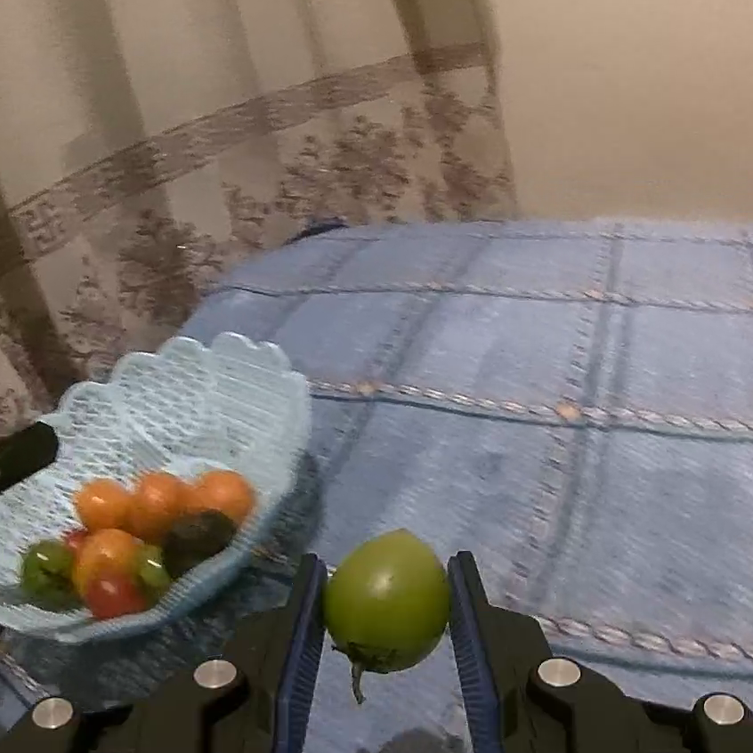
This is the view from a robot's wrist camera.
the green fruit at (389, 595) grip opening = 28 millimetres
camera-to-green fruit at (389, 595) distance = 104 millimetres
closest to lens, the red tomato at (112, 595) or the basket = the red tomato
